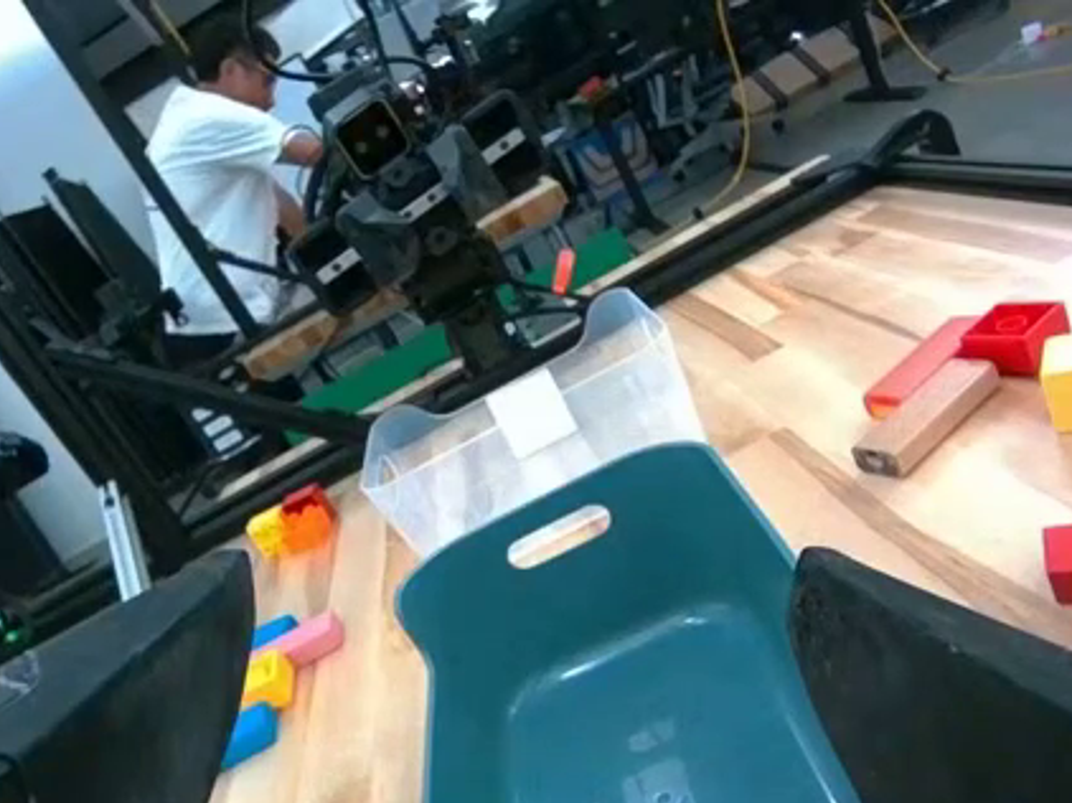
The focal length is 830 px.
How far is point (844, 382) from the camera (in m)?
0.465
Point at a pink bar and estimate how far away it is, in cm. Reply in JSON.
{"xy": [316, 636], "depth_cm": 50.8}
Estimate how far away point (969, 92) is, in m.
3.331
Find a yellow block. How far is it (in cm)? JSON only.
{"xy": [270, 674], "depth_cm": 48.4}
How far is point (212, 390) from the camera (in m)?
0.743
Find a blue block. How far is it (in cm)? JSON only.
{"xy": [257, 740], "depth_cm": 45.4}
